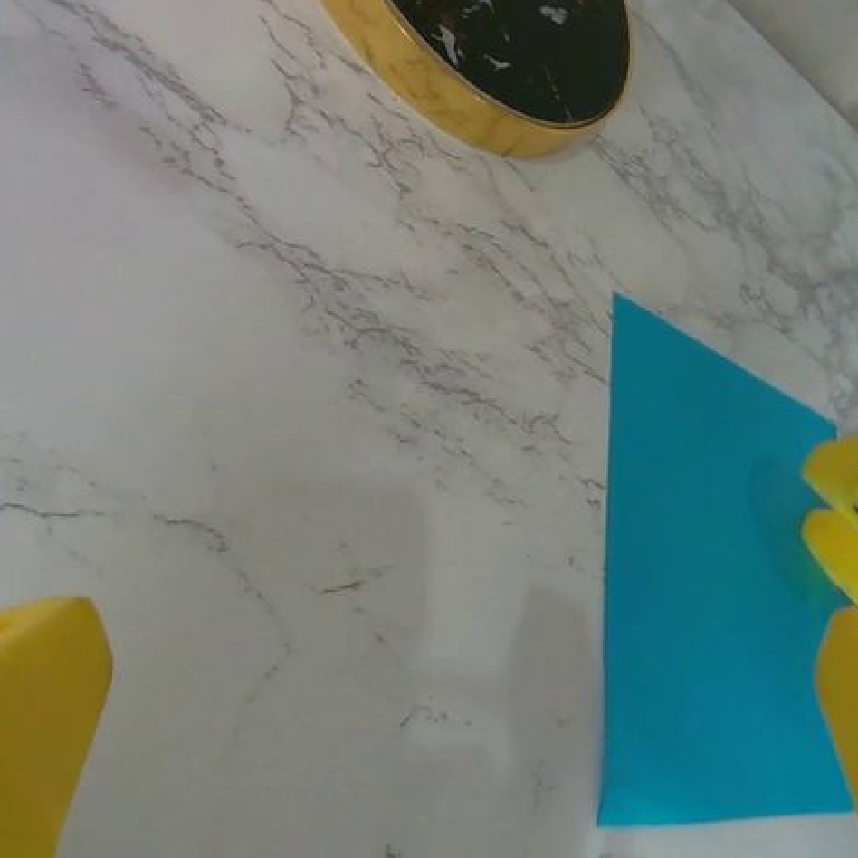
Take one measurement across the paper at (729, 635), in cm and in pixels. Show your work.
Physical size ≈ 19.3 cm
Edges: (725, 818), (736, 366)
Apparent size = √((736 - 725)² + (818 - 366)²) = 452 px
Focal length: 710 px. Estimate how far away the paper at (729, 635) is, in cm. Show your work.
Distance from the camera = focal length · physical size / apparent size = 710 · 19.3 / 452 = 30.3 cm
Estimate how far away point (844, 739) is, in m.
0.088
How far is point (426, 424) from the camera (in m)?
0.213
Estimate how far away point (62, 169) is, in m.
0.162
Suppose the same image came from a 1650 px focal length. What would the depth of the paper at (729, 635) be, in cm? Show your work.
Distance from the camera = focal length · physical size / apparent size = 1650 · 19.3 / 452 = 70.5 cm
